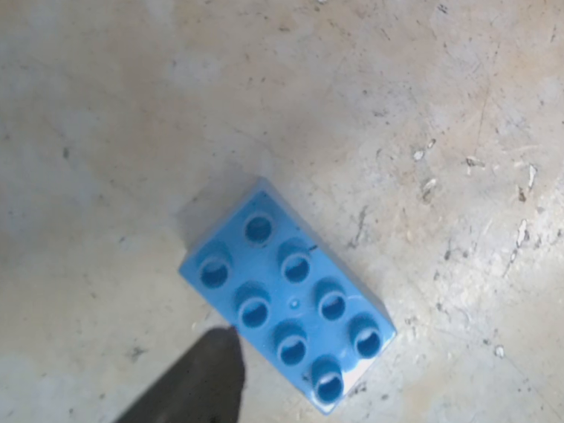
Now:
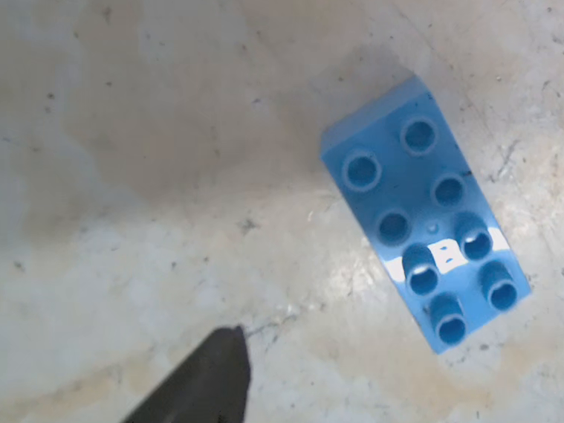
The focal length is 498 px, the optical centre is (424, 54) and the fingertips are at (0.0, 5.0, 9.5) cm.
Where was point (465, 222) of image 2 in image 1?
[321, 290]
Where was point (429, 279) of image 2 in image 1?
[300, 349]
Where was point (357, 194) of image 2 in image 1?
[216, 294]
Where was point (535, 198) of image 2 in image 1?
[395, 250]
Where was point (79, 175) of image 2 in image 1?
out of view
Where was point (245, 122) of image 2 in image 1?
[115, 261]
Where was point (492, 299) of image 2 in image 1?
[359, 349]
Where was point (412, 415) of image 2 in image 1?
out of view
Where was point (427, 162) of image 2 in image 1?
[272, 249]
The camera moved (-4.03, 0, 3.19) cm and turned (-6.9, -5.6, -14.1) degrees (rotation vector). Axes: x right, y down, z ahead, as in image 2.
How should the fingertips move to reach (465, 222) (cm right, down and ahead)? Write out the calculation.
Same point in image 1: (321, 290)
Lens distortion: small
Corrected for the turn = (321, 290) rotated by (6.9, 5.6, 14.1) degrees = (330, 193)
Disparity in x = 330 - 465 = -135 px
Pixels from centre = 330 - 424 = -94 px
Depth = (focal length · move right - pixels from centre · move ahead) / disparity = (498 · (-4.03) - (-94) · 3.19) / (-135) = (-2006.94 - (-299.86)) / (-135) = -1707.08 / (-135) = 12.6 cm
Right of the camera ≈ 1.0 cm
Down from the camera ≈ 4.0 cm
Offset = (right, down, depth) - fingertips = (1.0, 4.0, 12.6) - (0.0, 5.0, 9.5) = (1.0, -1.0, 3.1) cm
Would the fingertips close on that exact spot? no
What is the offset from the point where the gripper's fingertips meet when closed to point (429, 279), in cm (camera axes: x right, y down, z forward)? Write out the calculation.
Same point in image 1: (300, 349)
Lens distortion: small
Corrected for the turn = (300, 349) rotated by (6.9, 5.6, 14.1) degrees = (300, 238)
Disparity in x = 300 - 429 = -129 px
Pixels from centre = 300 - 424 = -124 px
Depth = (focal length · move right - pixels from centre · move ahead) / disparity = (498 · (-4.03) - (-124) · 3.19) / (-129) = (-2006.94 - (-395.56)) / (-129) = -1611.38 / (-129) = 12.5 cm
Right of the camera ≈ 0.1 cm
Down from the camera ≈ 5.2 cm
Offset = (right, down, depth) - fingertips = (0.1, 5.2, 12.5) - (0.0, 5.0, 9.5) = (0.1, 0.2, 3.0) cm
Would the fingertips close on that exact spot? no
